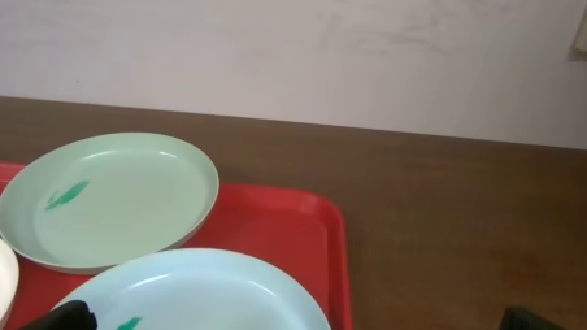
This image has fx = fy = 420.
Measured from the camera, the green plate at (117, 199) is 400 millimeters away.
The estimated depth of the surface at (18, 302) from the camera is 296 millimeters.
The pale blue plate at (234, 329) has a depth from the camera of 285 millimeters.
The estimated depth of the surface at (51, 174) from the camera is 403 millimeters.
Between the surface at (524, 251) and the surface at (426, 72), the greater distance from the camera belongs to the surface at (426, 72).
The direct distance between the green plate at (117, 199) and the surface at (18, 302) works out to 125 millimeters.
From where the picture was taken, the surface at (504, 57) is about 568 millimeters away.
In camera coordinates, the surface at (7, 212) has a depth of 351 millimeters.
